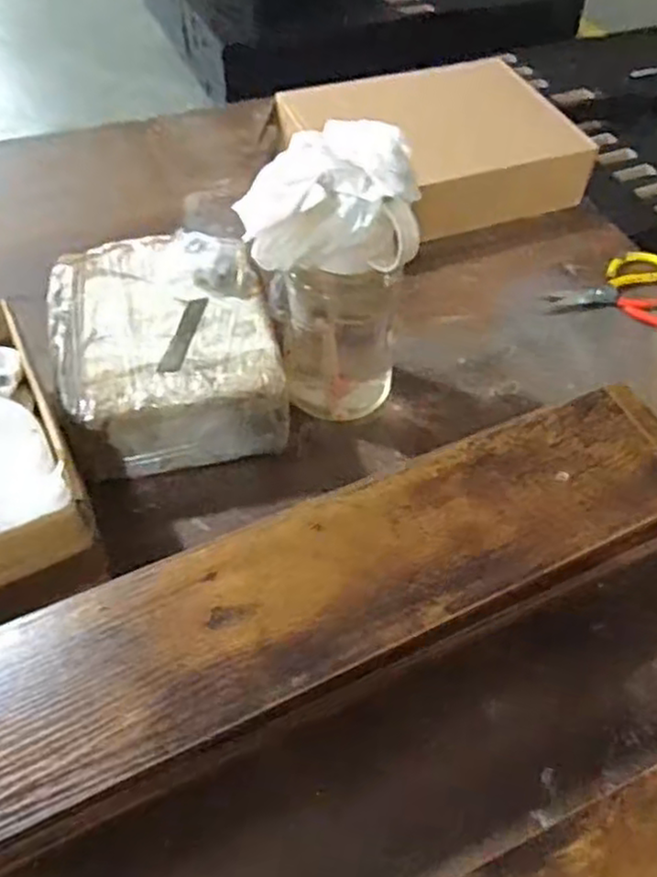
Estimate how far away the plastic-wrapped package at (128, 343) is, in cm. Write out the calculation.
Opposite edges: (146, 236), (187, 469)
True size ≈ 23.3 cm
Size in pixels = sqrt((187 - 146)^2 + (469 - 236)^2) = 237 px
Focal length ≈ 700 px
Distance from the camera = focal length * true size / size in pixels = 700 * 23.3 / 237 = 68.8 cm
